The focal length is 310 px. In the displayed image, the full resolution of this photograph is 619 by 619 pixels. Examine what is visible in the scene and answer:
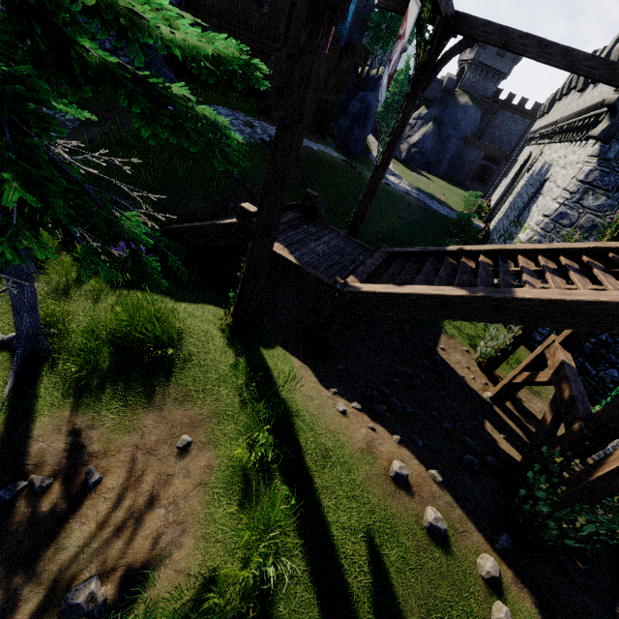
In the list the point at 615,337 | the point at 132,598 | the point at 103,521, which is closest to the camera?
the point at 132,598

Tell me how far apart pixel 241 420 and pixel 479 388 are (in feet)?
25.6

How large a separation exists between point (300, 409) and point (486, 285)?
4.24 m

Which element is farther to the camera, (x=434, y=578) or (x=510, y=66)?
(x=510, y=66)

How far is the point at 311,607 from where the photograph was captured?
11.2ft

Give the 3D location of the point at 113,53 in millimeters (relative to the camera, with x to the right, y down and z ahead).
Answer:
(-8627, -11268, 13633)

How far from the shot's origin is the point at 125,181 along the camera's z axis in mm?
8664

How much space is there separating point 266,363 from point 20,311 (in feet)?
12.6

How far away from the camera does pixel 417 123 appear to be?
151 feet

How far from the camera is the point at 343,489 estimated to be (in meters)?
4.36

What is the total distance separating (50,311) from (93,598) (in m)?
4.26

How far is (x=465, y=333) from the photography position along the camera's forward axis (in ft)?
39.5

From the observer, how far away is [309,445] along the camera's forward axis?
469 cm

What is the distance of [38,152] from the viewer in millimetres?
2074

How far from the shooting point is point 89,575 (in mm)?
3336

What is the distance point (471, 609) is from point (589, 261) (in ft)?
21.0

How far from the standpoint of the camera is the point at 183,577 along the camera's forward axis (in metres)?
3.44

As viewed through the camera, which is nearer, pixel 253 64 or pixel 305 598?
pixel 253 64

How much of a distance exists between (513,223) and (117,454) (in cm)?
1995

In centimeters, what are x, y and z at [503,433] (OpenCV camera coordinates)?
(503, 322, 802)

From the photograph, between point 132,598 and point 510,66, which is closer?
point 132,598

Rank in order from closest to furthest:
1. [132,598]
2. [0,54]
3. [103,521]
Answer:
[132,598]
[103,521]
[0,54]

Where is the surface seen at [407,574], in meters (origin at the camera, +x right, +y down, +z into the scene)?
(1.26, 3.39, 3.96)
